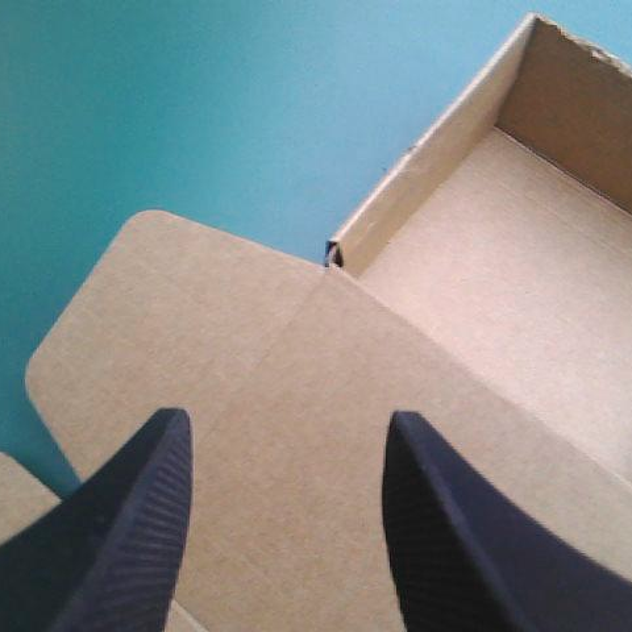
The gripper's remaining advance to be level with the tray at (547, 263) is 11.9 in.
The left-right offset of the tray at (547, 263) with respect to the end effector is 6.7 in to the right.
